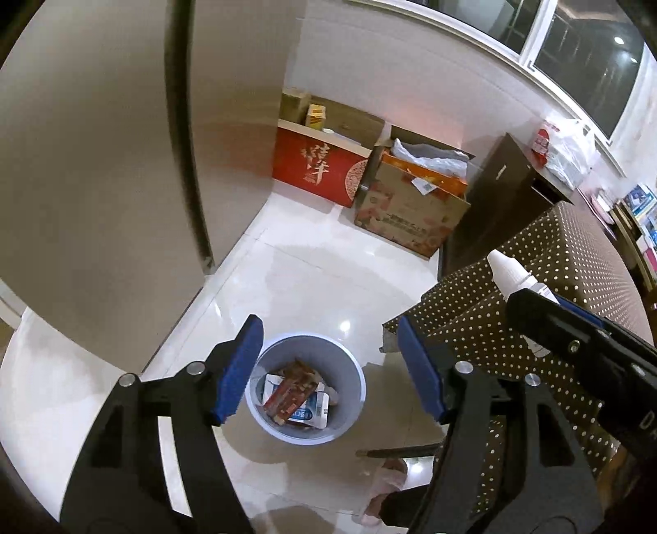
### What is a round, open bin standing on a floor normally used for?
It is used for collecting rubbish.

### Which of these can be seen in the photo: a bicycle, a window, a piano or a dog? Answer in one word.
Window

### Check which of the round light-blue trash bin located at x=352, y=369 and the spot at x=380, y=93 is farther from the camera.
The spot at x=380, y=93 lies farther out.

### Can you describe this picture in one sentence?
Two black gripper arms with blue tips reach over a shiny pale floor, with a small bin, cardboard boxes, a metallic surface and a dotted cloth around them.

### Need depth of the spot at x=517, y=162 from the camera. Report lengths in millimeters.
Its depth is about 661 mm.

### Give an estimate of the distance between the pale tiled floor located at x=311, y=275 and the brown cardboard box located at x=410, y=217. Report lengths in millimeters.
About 455 mm apart.

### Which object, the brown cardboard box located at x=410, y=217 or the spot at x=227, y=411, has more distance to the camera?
The brown cardboard box located at x=410, y=217 is more distant.

